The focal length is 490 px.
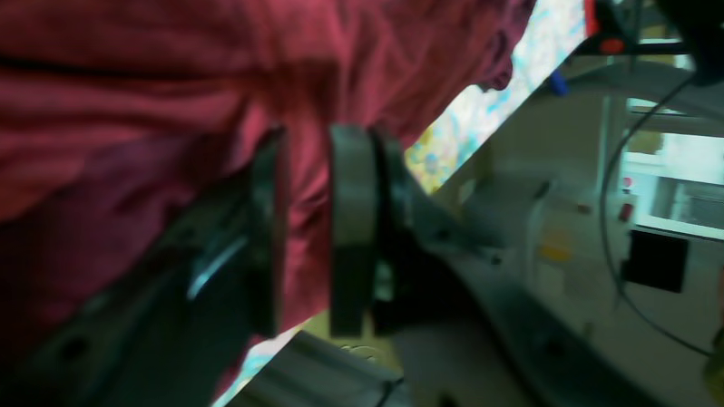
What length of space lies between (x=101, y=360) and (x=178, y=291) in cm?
1.6

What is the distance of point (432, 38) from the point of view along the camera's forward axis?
0.25m

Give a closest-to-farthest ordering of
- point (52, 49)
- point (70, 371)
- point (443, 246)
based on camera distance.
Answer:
point (70, 371)
point (443, 246)
point (52, 49)

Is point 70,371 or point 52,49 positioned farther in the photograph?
point 52,49

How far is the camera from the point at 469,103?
373mm

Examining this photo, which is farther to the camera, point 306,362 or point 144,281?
point 306,362

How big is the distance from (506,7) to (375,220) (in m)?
0.28

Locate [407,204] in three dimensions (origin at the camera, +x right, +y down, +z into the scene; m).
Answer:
(0.008, 0.000, 0.094)

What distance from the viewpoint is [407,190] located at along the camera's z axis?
0.318 feet

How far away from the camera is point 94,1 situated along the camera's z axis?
112 millimetres

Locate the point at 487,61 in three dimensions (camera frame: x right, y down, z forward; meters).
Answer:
(0.083, -0.095, 0.331)

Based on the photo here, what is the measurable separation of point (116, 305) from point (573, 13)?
1.985 ft

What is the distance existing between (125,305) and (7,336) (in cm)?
7.8

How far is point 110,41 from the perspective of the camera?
0.380 feet

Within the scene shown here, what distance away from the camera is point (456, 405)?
7.7cm

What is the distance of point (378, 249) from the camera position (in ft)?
0.32

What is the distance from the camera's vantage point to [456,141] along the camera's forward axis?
368 mm

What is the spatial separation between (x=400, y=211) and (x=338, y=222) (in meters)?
0.01

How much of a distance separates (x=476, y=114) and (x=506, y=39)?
6.1cm

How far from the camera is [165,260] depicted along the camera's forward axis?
0.08m

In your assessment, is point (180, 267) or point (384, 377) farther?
point (384, 377)

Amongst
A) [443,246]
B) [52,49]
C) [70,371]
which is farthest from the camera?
[52,49]

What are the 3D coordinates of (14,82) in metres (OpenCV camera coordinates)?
(-0.082, -0.029, 0.109)
